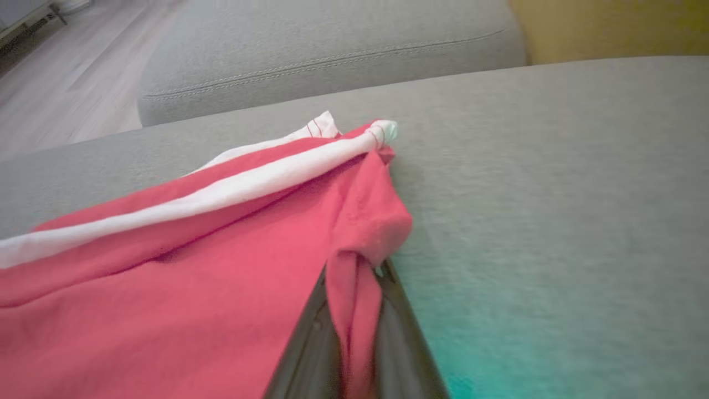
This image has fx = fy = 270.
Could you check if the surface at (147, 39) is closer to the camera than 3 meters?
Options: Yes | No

Yes

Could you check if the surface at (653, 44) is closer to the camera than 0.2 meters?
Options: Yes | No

No

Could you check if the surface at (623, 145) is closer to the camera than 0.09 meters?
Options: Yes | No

No

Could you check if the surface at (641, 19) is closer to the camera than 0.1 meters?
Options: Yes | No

No

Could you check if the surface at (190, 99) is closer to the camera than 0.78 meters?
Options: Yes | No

Yes

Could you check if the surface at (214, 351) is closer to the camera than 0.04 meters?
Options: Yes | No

No

